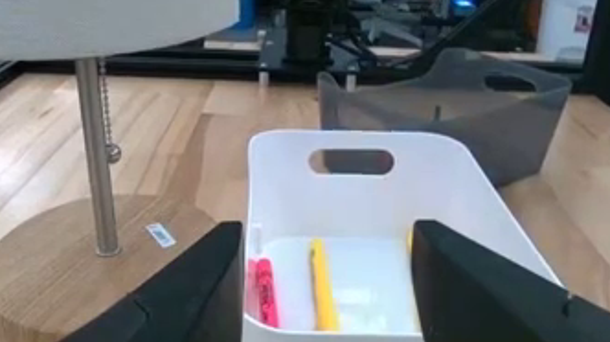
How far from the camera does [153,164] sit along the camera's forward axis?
0.53 meters

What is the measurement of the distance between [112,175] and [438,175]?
0.892 feet

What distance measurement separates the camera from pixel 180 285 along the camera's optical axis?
7.8cm

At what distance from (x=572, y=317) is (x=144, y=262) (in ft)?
0.99

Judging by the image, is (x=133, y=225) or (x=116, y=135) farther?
(x=116, y=135)

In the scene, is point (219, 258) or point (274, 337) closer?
point (219, 258)

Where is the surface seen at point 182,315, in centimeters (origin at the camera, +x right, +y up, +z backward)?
(-1.4, -1.7, -6.9)

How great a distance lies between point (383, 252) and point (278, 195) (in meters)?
0.08

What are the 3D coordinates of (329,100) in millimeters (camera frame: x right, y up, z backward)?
(19, 57, -481)

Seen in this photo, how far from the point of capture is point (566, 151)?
0.59 metres

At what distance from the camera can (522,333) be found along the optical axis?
70 millimetres

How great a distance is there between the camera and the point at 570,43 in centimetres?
82.1

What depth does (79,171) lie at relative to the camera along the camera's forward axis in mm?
510

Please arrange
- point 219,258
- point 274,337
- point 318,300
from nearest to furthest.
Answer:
point 219,258, point 274,337, point 318,300

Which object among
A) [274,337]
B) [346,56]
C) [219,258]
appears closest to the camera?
[219,258]

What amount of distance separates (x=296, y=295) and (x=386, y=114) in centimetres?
16.1

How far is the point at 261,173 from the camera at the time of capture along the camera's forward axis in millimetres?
396

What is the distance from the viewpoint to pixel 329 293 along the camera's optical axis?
0.36 m

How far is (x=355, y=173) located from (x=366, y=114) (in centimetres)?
4.9

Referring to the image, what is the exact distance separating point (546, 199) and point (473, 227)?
17.7 centimetres

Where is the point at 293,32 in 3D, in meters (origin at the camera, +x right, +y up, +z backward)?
(-0.015, 0.170, -0.724)

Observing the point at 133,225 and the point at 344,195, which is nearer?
the point at 133,225

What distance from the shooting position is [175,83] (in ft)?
2.38
